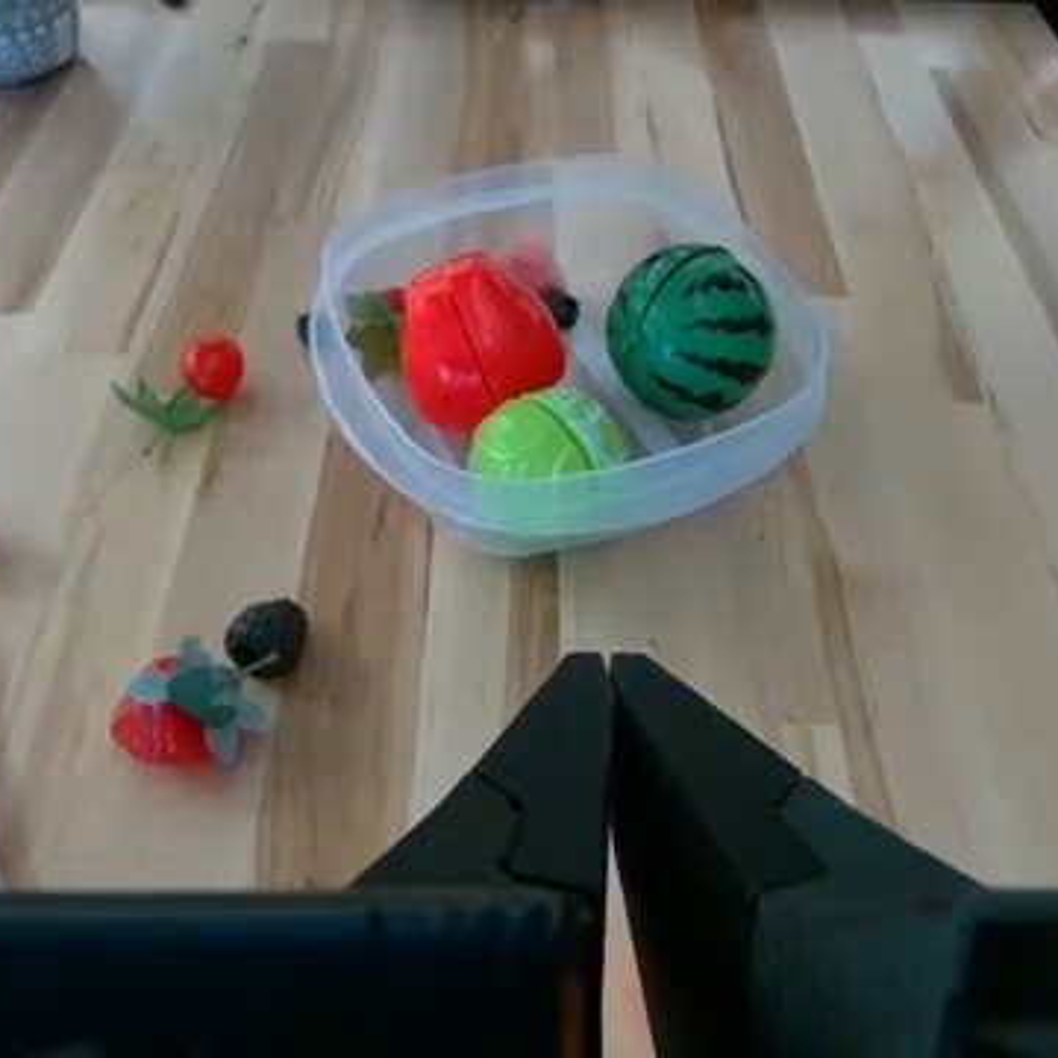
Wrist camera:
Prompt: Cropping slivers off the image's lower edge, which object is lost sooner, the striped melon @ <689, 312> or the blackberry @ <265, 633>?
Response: the blackberry

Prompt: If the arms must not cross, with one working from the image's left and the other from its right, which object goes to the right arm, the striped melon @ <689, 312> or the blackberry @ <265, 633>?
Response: the striped melon

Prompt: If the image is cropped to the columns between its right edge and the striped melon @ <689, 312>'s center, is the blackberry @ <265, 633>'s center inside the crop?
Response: no

